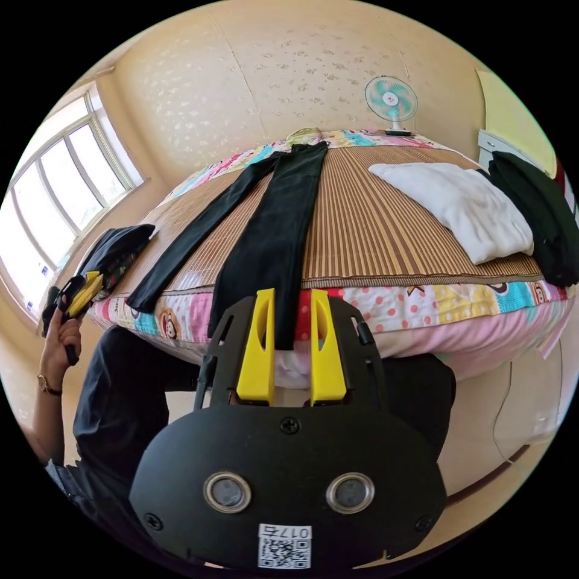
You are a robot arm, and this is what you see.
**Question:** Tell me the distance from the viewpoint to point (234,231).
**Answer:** Point (234,231) sits about 34.4 cm away.

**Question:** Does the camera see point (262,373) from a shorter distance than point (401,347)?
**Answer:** yes

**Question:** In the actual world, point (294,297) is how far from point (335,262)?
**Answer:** Close to 7.4 cm.

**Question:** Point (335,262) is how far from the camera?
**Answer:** Roughly 22.0 cm from the viewpoint.

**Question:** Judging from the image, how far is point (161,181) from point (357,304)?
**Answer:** Looks like 248.4 cm.

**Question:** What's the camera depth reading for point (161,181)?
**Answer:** Around 141.4 cm.

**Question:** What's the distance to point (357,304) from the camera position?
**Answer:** Roughly 18.6 cm.

